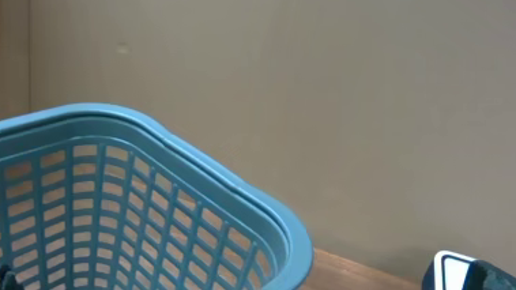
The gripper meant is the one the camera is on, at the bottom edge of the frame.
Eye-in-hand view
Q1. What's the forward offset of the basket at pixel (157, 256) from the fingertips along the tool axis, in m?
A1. The fingertips would draw even with the basket at pixel (157, 256) after a forward move of 0.302 metres.

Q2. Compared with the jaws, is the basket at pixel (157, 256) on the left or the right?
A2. In the photo, the basket at pixel (157, 256) is found to the left of the gripper.

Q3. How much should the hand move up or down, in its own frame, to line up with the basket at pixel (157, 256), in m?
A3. The TCP, moving up or down in the gripper's frame to center on the basket at pixel (157, 256), needs to go 0.265 metres down.

